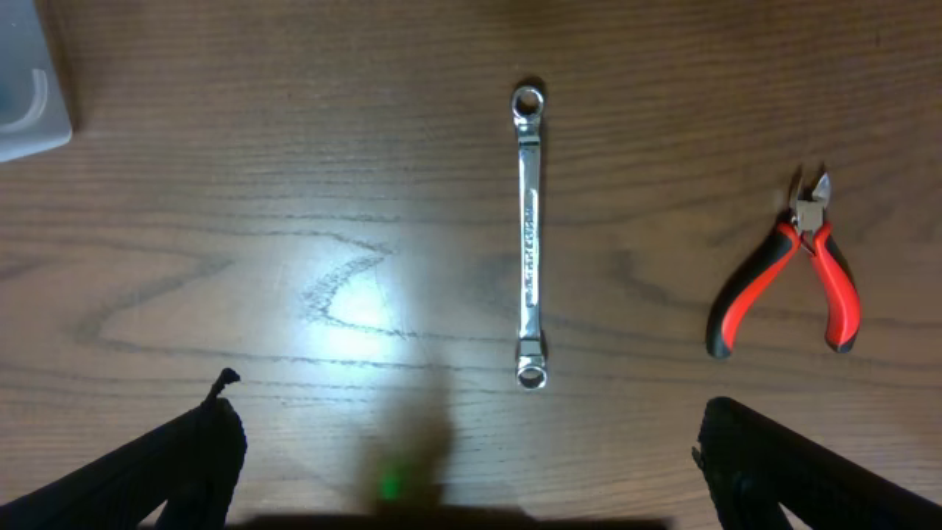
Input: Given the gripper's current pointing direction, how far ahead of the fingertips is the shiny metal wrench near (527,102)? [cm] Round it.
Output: 17cm
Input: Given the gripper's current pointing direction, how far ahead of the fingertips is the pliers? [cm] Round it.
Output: 16cm
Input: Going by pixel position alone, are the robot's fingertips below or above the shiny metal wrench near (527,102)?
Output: below
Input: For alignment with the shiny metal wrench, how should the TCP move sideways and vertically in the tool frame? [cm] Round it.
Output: right by 3cm / up by 5cm
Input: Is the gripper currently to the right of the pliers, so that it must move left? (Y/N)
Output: N
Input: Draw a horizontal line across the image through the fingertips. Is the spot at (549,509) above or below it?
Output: below
